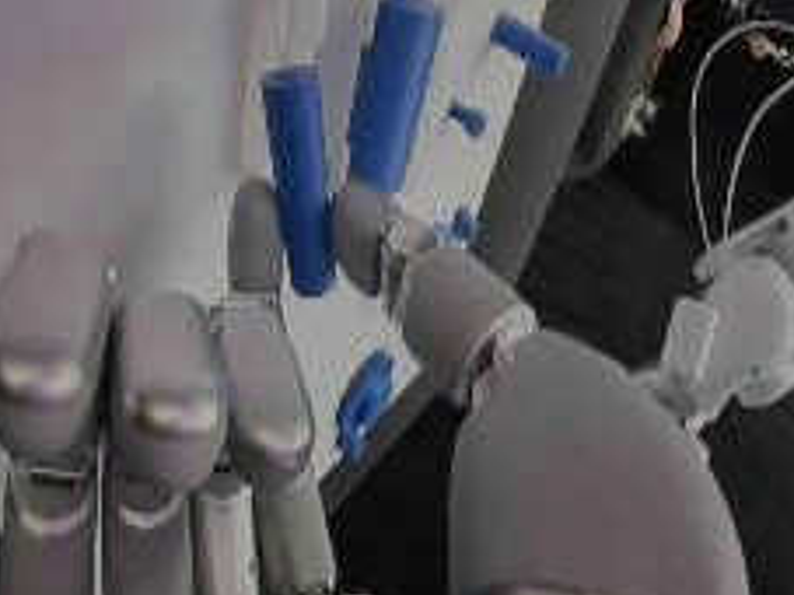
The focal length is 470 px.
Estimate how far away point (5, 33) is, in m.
0.080
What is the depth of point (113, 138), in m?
0.115
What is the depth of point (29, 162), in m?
0.099
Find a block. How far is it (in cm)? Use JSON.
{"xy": [390, 50], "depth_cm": 14.8}
